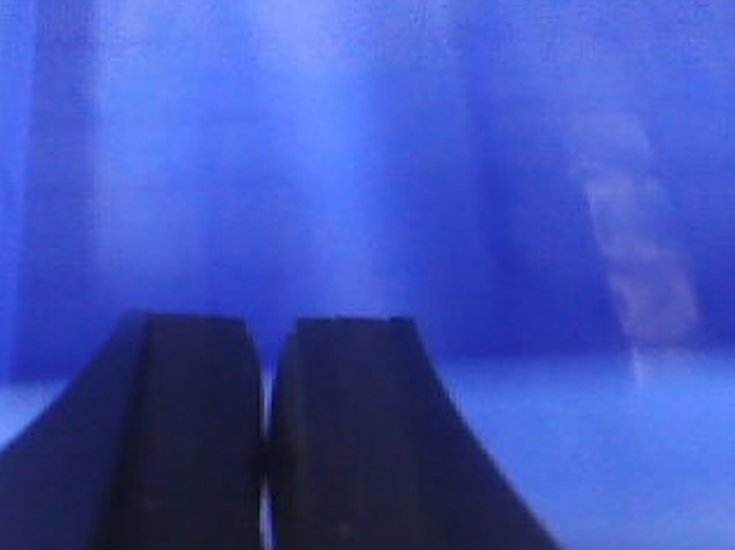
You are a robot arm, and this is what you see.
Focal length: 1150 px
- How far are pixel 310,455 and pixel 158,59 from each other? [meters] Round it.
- Around 0.34 meters
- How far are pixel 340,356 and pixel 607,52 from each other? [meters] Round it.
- Around 0.35 meters
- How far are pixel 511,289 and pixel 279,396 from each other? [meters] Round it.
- Around 0.28 meters
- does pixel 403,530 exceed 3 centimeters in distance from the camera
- Yes
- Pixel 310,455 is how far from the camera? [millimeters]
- Around 94 millimeters
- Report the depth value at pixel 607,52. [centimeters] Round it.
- Around 44 centimeters
